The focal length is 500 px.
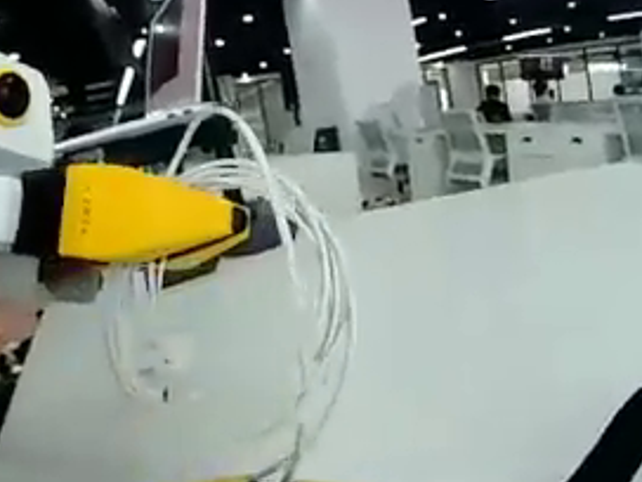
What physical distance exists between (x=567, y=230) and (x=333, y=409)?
38.0 centimetres

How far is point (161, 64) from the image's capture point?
2.770 ft

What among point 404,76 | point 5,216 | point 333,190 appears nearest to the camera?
point 5,216

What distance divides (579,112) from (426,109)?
4.463 feet

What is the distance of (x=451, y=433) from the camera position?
0.193m

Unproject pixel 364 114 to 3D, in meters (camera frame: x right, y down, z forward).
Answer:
(0.446, -1.256, 4.859)

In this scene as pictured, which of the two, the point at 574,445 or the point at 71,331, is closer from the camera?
the point at 574,445

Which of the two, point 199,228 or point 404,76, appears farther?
point 404,76

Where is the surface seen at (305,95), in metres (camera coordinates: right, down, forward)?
(-0.151, -1.612, 5.384)

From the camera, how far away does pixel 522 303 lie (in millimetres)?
318

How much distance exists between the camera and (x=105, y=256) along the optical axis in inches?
4.91

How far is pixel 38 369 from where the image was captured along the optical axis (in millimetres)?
307

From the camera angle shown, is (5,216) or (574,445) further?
(574,445)

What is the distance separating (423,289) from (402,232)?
0.655ft

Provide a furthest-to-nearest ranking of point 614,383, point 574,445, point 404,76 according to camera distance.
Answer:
point 404,76 > point 614,383 > point 574,445

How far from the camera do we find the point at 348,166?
2258 mm

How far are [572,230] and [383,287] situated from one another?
243 mm

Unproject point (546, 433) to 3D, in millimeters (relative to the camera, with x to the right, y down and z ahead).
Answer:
(94, 77, 180)

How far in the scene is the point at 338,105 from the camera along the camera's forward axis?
4.904m

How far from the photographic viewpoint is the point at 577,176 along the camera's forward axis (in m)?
0.841

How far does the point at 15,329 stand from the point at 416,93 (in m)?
4.353

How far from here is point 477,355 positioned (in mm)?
258

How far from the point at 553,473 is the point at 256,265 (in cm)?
39.2
